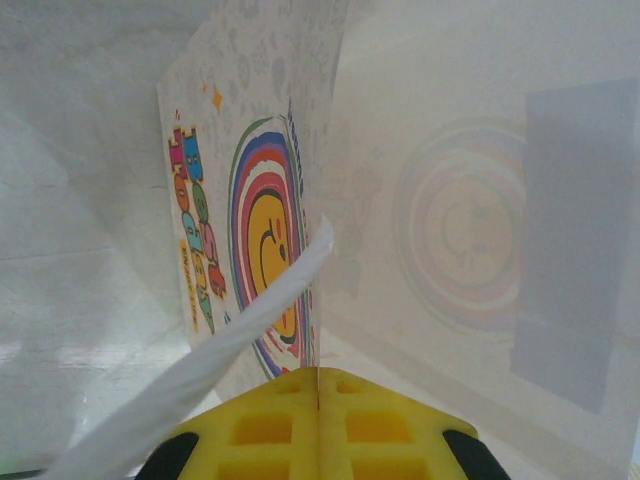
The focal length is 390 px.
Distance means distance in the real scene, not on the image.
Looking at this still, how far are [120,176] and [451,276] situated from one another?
246mm

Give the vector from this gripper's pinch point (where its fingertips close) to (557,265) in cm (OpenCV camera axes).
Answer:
(11.7, -2.4, 9.6)

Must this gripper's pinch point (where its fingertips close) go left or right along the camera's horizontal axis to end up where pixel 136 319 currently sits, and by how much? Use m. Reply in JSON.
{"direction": "left", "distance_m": 0.144}

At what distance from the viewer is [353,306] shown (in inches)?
11.50

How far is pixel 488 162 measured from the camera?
0.215 m

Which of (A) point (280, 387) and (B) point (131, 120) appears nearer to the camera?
(A) point (280, 387)

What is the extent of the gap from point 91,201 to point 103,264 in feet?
0.158

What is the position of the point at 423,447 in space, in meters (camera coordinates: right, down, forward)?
(0.016, 0.031, 0.059)

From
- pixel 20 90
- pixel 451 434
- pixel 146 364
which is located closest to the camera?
pixel 451 434

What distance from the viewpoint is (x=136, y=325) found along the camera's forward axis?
315 millimetres

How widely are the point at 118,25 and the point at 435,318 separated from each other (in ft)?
0.976

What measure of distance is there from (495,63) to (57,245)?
1.017 ft

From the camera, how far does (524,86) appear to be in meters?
0.201

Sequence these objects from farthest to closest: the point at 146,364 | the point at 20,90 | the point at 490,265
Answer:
1. the point at 146,364
2. the point at 20,90
3. the point at 490,265

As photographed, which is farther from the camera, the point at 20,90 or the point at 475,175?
the point at 20,90

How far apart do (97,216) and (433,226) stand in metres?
0.241

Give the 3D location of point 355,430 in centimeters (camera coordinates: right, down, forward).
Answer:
(0.7, 3.4, 7.1)

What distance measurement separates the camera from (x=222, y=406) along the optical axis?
0.071 m

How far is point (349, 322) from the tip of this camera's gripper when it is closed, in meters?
0.205

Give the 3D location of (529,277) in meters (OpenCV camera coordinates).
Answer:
(0.109, 0.018, 0.198)

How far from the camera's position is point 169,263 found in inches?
12.59

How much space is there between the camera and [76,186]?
0.282 metres

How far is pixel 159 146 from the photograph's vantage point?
0.303 meters

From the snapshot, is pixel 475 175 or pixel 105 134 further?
pixel 105 134

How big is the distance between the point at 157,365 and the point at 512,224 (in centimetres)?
28.9

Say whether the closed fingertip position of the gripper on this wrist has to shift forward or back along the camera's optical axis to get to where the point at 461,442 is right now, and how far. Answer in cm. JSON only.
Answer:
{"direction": "back", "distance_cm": 3.3}

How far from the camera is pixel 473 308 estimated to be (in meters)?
0.221
